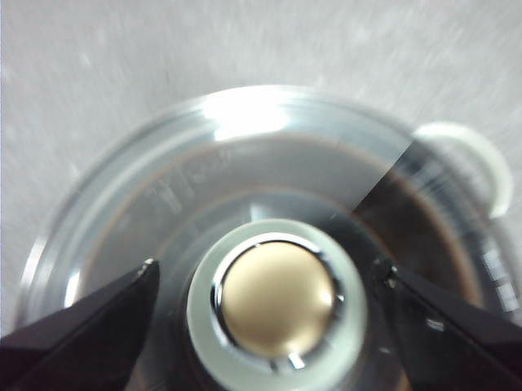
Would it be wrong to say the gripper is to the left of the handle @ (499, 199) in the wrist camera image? no
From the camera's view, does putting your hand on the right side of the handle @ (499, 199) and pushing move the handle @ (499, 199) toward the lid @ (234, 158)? yes
